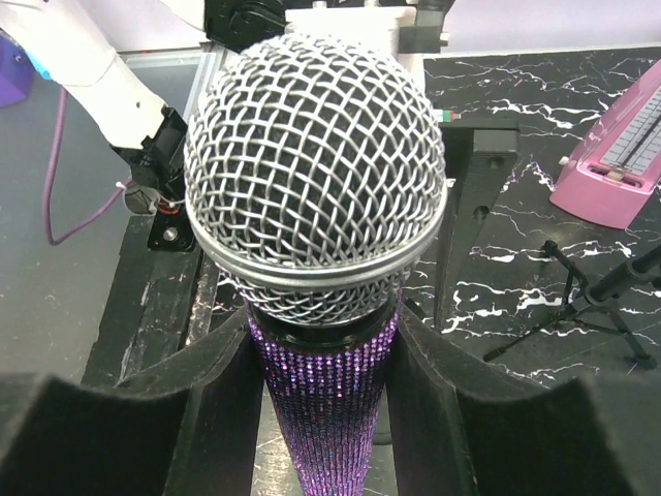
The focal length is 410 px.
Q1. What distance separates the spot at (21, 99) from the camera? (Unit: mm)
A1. It's about 754 mm away.

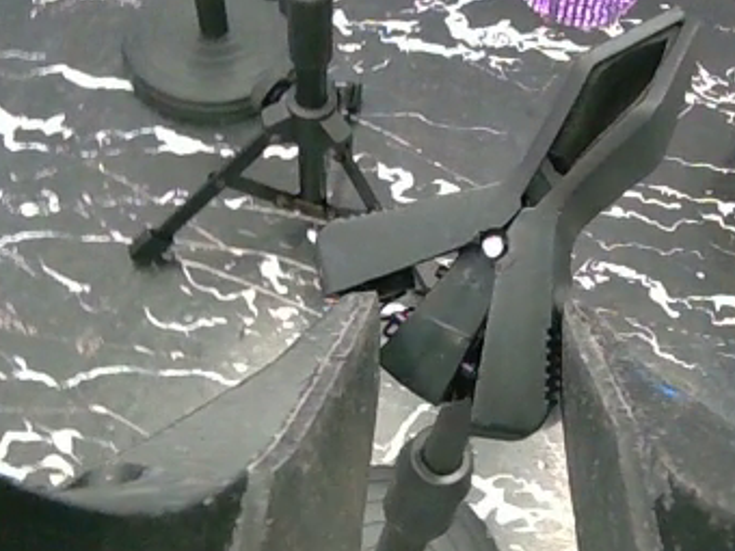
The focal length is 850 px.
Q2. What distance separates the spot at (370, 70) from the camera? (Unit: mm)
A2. It's about 527 mm away.

